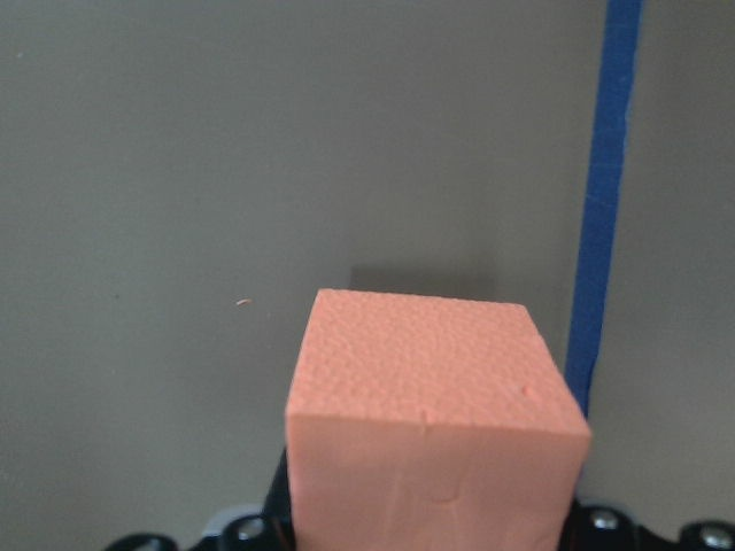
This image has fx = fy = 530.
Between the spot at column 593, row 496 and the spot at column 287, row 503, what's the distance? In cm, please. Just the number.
7.6
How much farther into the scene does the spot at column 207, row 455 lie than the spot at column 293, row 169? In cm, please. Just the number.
2.6
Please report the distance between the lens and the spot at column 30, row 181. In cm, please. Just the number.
17.8
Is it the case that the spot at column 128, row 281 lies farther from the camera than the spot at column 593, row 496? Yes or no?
yes
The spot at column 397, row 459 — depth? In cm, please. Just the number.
10.6
